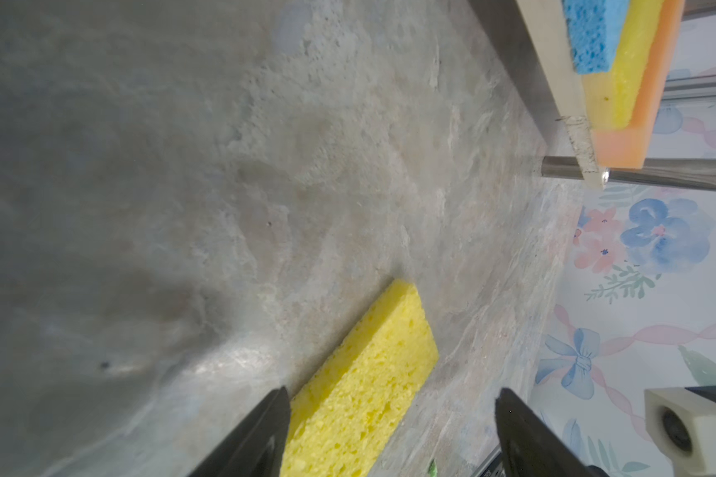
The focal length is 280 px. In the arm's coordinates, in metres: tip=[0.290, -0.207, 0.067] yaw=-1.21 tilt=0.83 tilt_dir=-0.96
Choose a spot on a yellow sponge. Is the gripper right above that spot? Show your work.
Yellow sponge: pixel (349, 407)
Going straight down, the gripper lands at: (300, 335)
Offset right in the picture ~ 0.016 m
Offset up in the picture ~ -0.040 m
Picture right, in the arm's axes = (cos(yaw), sin(yaw)) = (cos(-1.21), sin(-1.21)) = (0.353, -0.936)
Picture up, in the arm's axes = (-sin(yaw), cos(yaw)) = (0.936, 0.353)
Move = offset right * picture right + offset up * picture up = 0.016 * (0.353, -0.936) + (-0.040) * (0.936, 0.353) = (-0.032, -0.029) m
New position = tip + move = (0.290, -0.207) + (-0.032, -0.029) = (0.258, -0.236) m
Length of the move = sqrt((-0.032)**2 + (-0.029)**2) = 0.043 m
Lined up (within 0.02 m)? 0.043 >= 0.02, so no
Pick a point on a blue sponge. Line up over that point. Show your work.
Blue sponge: pixel (595, 8)
Going straight down, the gripper lands at: (300, 335)
Offset right in the picture ~ 0.091 m
Offset up in the picture ~ 0.128 m
Picture right, in the arm's axes = (cos(yaw), sin(yaw)) = (cos(-1.21), sin(-1.21)) = (0.353, -0.936)
Picture up, in the arm's axes = (-sin(yaw), cos(yaw)) = (0.936, 0.353)
Move = offset right * picture right + offset up * picture up = 0.091 * (0.353, -0.936) + 0.128 * (0.936, 0.353) = (0.152, -0.040) m
New position = tip + move = (0.290, -0.207) + (0.152, -0.040) = (0.442, -0.247) m
Length of the move = sqrt(0.152**2 + (-0.040)**2) = 0.157 m
Lined up already (within 0.02 m)? 0.157 >= 0.02, so no
